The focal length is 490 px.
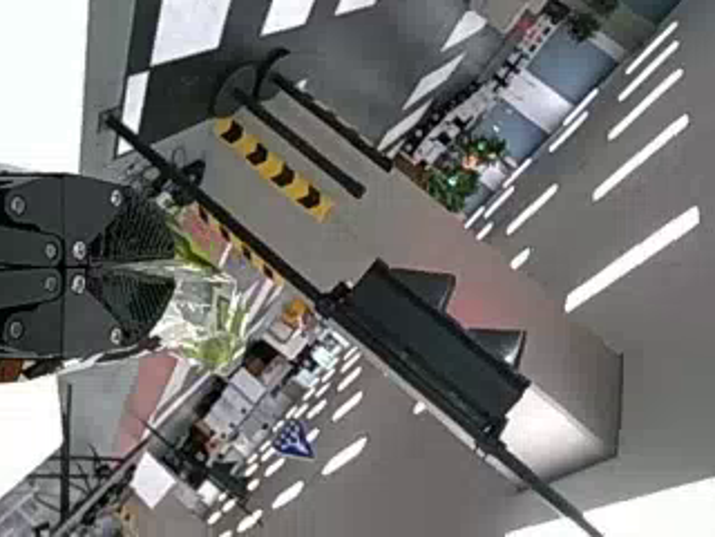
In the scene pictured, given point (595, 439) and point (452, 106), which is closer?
point (595, 439)

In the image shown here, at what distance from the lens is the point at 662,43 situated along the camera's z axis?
10135mm

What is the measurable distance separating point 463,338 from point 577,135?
10166 millimetres

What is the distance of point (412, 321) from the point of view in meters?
1.79

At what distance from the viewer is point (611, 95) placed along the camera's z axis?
1073.0cm

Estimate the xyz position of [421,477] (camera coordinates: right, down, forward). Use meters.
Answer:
(0.630, 2.097, 4.903)

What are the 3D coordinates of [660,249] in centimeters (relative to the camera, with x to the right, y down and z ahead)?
(221.8, -14.1, 368.8)

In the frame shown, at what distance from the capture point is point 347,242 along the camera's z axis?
263.1 cm

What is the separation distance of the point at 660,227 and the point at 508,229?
5.41 m

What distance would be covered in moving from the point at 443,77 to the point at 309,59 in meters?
5.36

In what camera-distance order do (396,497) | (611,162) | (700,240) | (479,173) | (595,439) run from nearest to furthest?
1. (595,439)
2. (700,240)
3. (396,497)
4. (611,162)
5. (479,173)

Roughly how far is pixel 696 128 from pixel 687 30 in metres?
5.79

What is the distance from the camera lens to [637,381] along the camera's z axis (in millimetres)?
2778

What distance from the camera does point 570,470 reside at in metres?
2.67

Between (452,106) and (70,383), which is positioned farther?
(452,106)

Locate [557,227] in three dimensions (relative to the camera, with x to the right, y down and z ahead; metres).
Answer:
(2.651, -0.553, 6.625)

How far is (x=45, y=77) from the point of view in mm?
542

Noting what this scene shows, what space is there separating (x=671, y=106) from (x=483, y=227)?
5779 millimetres

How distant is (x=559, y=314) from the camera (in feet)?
9.93

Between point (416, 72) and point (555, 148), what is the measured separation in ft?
22.31

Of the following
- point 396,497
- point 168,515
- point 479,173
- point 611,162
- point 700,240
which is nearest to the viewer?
point 700,240

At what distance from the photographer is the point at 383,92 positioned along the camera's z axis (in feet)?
17.43

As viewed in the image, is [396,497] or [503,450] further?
[396,497]
